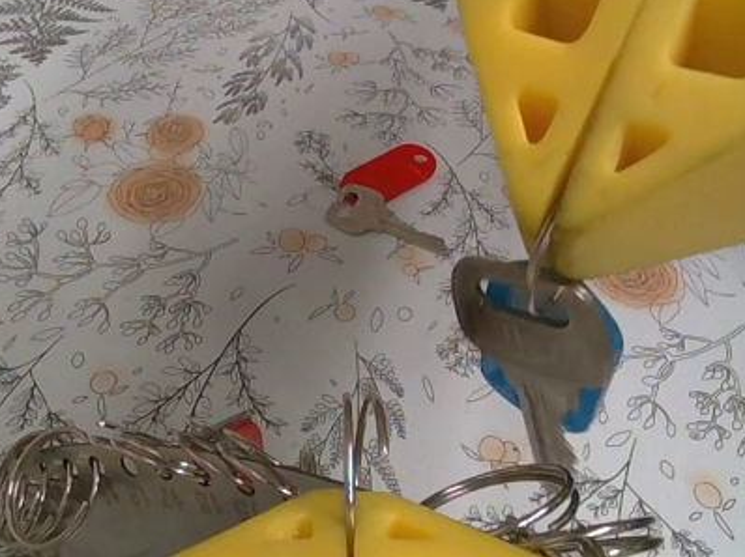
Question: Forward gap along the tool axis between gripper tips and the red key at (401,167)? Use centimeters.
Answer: Around 24.3 cm to go.

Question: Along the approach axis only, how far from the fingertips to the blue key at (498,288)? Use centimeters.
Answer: 2.4 cm more.

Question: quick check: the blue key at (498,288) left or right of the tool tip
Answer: I'm going with right.

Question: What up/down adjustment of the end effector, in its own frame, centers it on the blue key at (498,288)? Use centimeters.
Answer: The gripper should go 2.2 cm up.

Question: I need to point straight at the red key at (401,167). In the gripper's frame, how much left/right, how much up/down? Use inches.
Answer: You'd move 1.0 in to the right and 1.3 in down.

